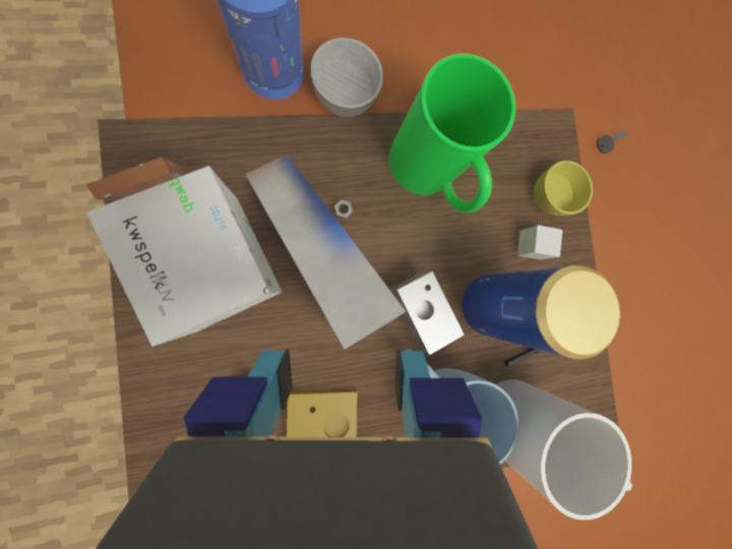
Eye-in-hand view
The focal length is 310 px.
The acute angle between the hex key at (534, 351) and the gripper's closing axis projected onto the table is 23°.
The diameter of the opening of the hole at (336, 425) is 1 inch.
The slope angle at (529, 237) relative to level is 90°.
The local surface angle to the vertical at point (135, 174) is 74°.
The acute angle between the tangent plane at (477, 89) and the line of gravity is 0°.
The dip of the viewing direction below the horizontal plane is 81°.
